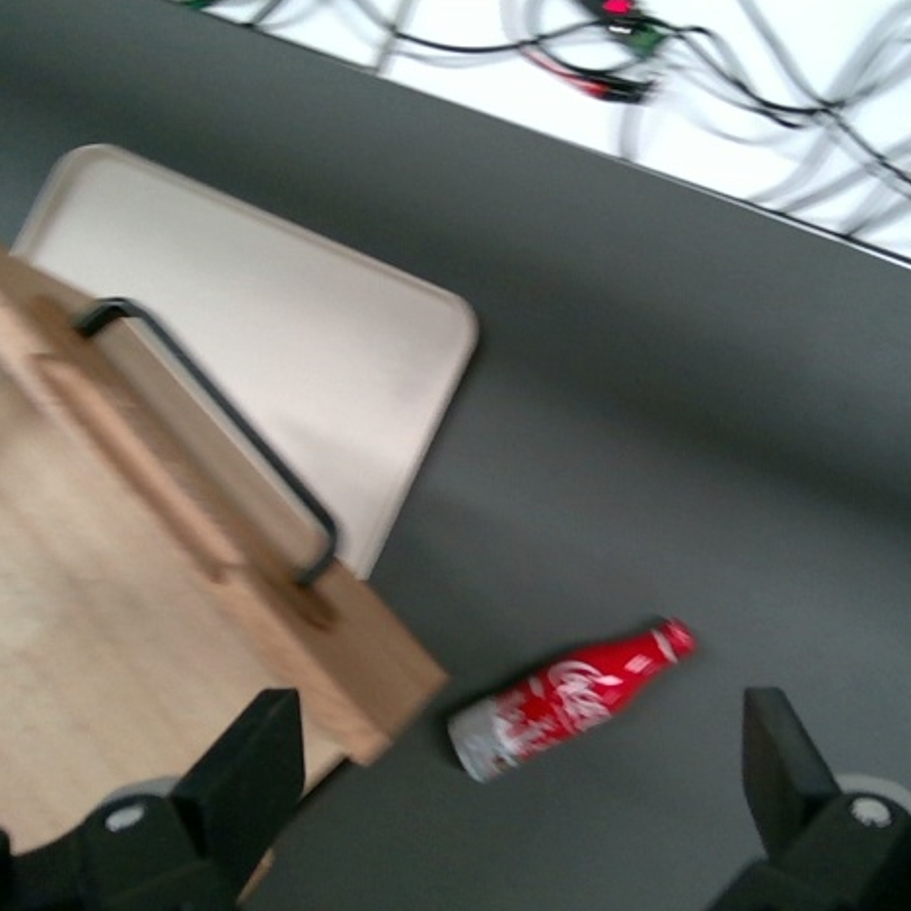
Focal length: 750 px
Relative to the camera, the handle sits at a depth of 14 inches.
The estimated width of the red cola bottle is 2 inches.
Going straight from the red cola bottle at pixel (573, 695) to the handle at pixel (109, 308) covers 15 inches.
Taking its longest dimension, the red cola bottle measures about 7 inches.
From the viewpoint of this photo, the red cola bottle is 21 inches away.
